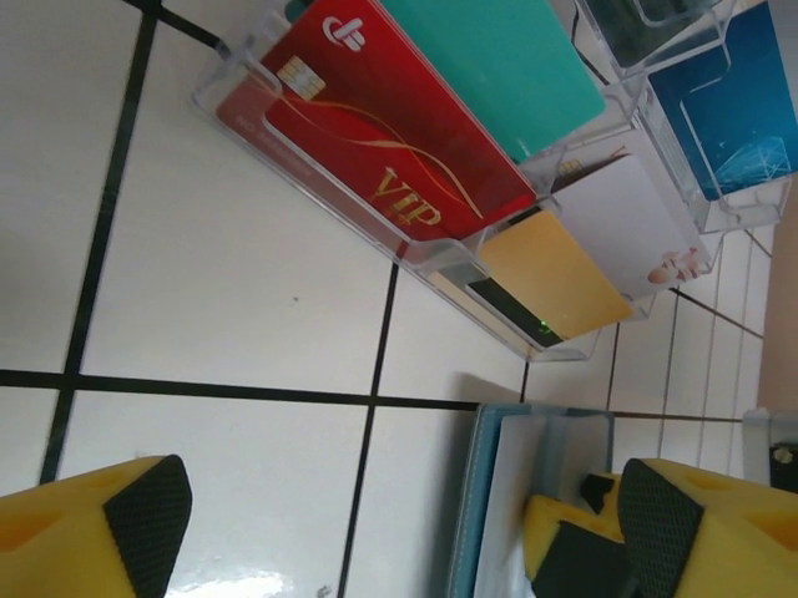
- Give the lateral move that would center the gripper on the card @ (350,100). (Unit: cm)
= left: 1.4
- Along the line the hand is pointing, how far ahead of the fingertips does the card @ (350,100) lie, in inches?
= 3.0
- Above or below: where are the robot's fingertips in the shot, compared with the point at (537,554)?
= above
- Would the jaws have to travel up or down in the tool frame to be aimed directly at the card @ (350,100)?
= up
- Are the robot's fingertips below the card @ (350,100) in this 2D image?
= yes
